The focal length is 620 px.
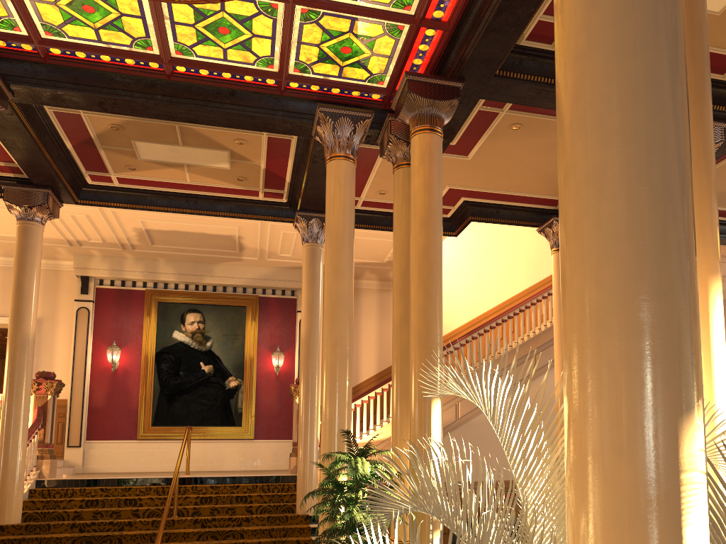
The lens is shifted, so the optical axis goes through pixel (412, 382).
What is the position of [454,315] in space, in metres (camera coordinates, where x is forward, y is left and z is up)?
(16.38, -1.13, 1.76)

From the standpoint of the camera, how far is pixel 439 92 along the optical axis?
6.61 m

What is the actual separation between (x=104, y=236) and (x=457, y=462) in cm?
851

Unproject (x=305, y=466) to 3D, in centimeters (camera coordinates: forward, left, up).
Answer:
(988, 169, -136)

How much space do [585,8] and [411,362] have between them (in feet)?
16.1

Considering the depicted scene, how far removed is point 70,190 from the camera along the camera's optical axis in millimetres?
9465

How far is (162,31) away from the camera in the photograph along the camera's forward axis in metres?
6.23

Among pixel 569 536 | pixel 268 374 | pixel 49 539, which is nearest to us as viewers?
pixel 569 536

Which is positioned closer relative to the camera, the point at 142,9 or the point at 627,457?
the point at 627,457

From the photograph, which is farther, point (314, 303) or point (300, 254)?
point (300, 254)

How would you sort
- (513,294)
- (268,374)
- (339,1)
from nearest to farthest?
(339,1)
(268,374)
(513,294)

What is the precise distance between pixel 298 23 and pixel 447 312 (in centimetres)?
1050

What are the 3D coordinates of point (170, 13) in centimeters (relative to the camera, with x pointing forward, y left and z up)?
(602, 241, 361)

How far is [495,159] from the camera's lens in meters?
9.11

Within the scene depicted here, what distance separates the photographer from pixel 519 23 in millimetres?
5806

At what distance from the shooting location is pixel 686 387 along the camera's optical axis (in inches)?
58.7

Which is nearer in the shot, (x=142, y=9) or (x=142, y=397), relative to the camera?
(x=142, y=9)

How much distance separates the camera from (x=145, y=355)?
14010 mm

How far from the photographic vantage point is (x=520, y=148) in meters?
8.81

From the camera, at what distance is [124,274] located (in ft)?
45.3

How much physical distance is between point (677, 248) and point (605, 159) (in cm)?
29

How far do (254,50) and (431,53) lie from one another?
74.8 inches

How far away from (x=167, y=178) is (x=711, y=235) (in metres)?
9.08
